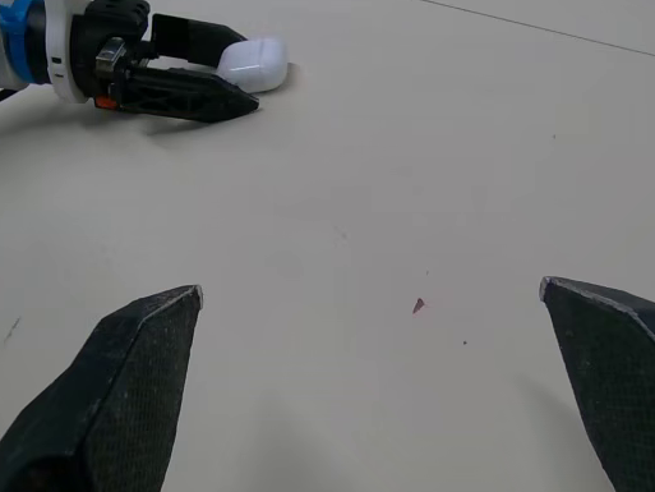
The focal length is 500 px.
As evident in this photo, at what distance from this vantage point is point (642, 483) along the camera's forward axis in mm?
70

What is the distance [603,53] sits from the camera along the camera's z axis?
28.4 centimetres

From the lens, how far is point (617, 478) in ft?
0.250

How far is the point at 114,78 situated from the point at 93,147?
4.2 cm

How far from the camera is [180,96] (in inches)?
11.38

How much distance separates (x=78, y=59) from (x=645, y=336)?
30.9cm

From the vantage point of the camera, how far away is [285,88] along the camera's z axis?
0.319 metres

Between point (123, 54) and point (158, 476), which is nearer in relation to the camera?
point (158, 476)

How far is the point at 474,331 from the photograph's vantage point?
6.29 inches

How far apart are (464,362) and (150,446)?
0.103 meters

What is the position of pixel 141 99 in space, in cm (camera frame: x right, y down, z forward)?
(-10.9, -8.6, 29.2)

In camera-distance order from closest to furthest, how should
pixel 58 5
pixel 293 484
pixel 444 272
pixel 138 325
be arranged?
pixel 138 325, pixel 293 484, pixel 444 272, pixel 58 5

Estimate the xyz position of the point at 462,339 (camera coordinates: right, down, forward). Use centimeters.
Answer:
(4.3, 3.0, 15.8)

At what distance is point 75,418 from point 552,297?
0.087 meters

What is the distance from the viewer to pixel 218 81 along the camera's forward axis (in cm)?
29.0

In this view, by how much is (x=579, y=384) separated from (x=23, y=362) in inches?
7.24

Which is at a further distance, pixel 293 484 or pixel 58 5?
pixel 58 5

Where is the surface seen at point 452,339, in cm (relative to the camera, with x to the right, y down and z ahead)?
(4.0, 3.0, 15.9)

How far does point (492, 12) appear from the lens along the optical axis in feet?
1.161

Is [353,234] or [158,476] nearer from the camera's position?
[158,476]

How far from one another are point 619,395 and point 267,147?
0.220 metres

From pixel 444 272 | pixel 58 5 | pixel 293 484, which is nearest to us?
pixel 293 484

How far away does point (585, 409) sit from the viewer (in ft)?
0.283
